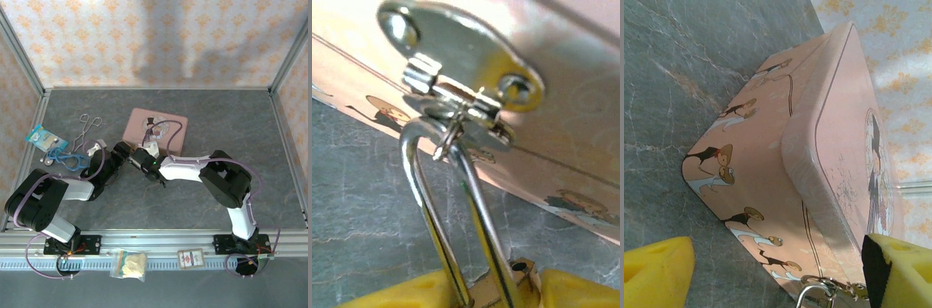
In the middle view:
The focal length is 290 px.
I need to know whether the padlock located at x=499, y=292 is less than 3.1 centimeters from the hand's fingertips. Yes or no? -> yes
